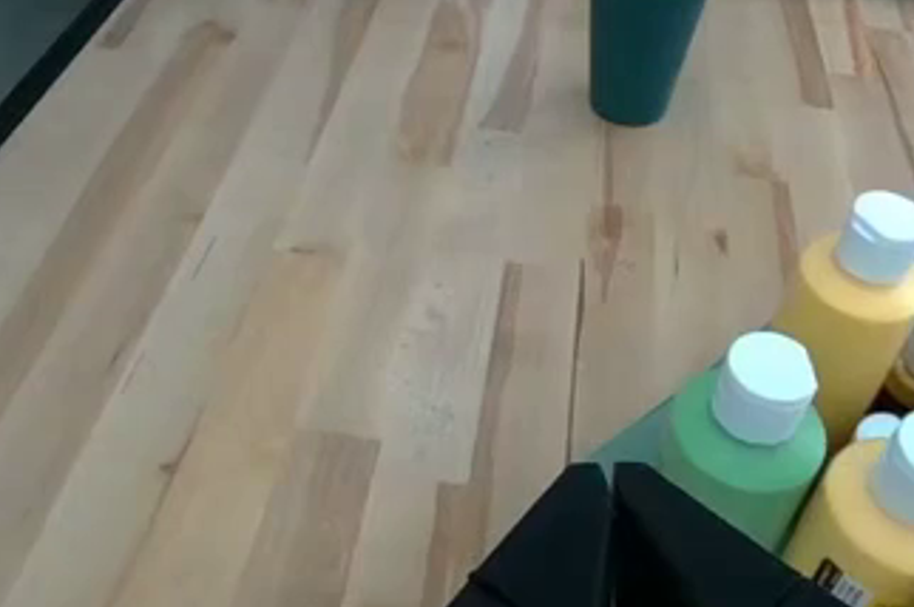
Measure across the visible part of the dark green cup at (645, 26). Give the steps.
Physical size ≈ 6.6 cm
Edges: (591, 26), (696, 26)
Apparent size = 696 − 591 = 105 px
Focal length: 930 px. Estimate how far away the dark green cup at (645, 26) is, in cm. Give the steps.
Distance from the camera = focal length × physical size ÷ apparent size = 930 × 6.6 ÷ 105 = 58.5 cm
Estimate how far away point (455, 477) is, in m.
0.428
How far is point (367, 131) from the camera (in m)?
0.601
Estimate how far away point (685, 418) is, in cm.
28.4
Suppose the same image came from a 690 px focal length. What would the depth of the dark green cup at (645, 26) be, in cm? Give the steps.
Distance from the camera = focal length × physical size ÷ apparent size = 690 × 6.6 ÷ 105 = 43.4 cm
